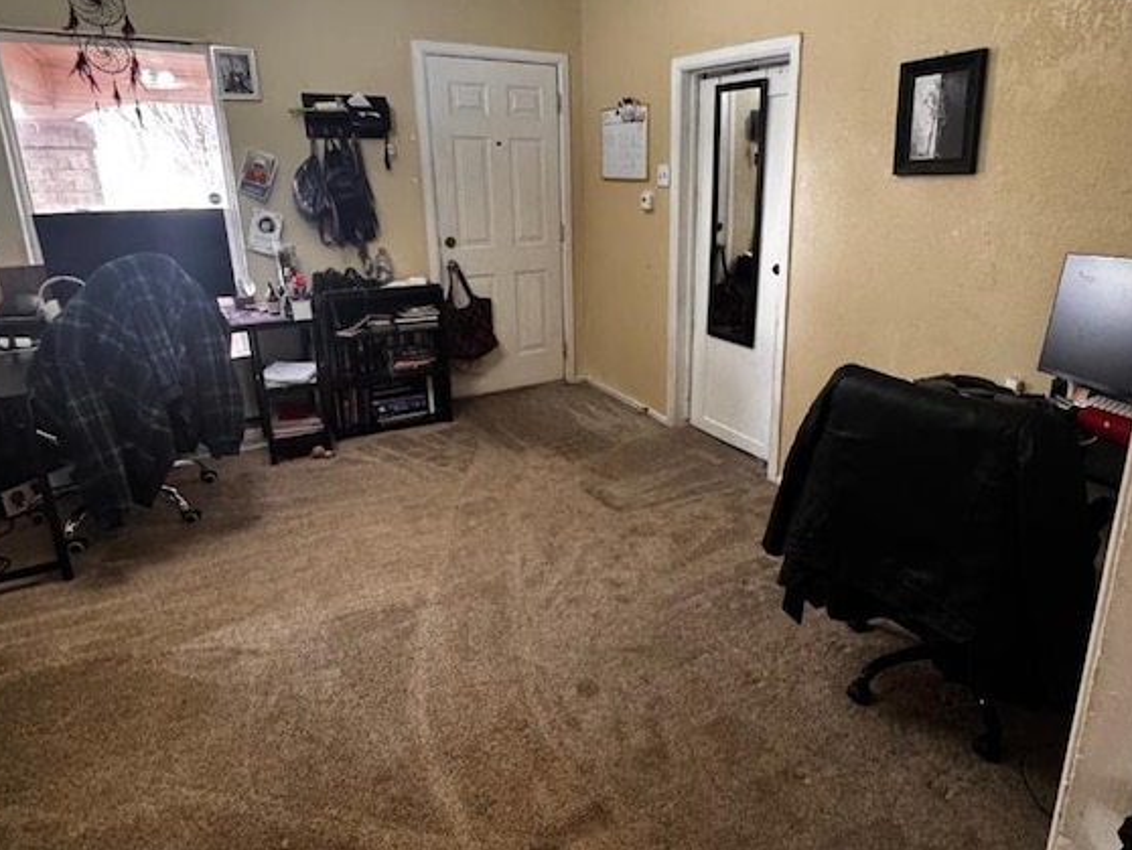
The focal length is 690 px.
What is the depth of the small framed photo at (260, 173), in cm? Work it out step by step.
Opposite edges: (264, 153), (251, 199)
Real span ≈ 25.0 cm
Span in the image = √((264 - 251)² + (199 - 153)²) = 48 px
Depth = focal length × real span / span in the image = 690 × 25.0 / 48 = 359.4 cm
